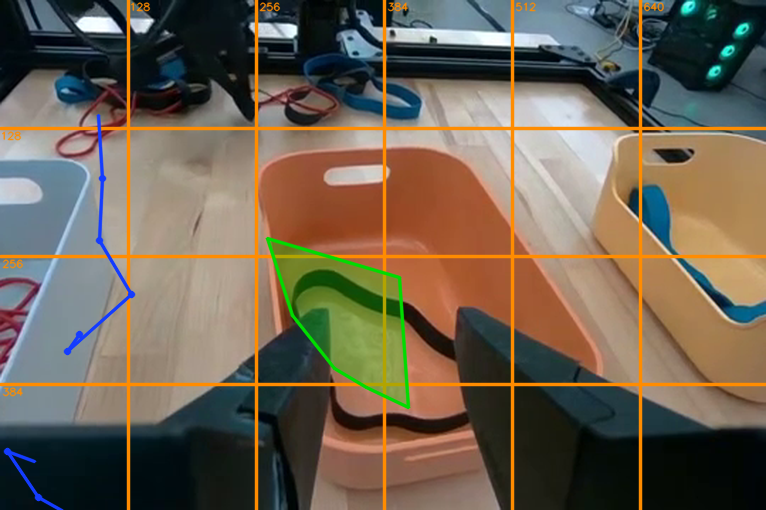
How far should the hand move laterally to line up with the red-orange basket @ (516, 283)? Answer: right 0.086 m
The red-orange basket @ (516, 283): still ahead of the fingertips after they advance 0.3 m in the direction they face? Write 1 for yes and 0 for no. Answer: 0
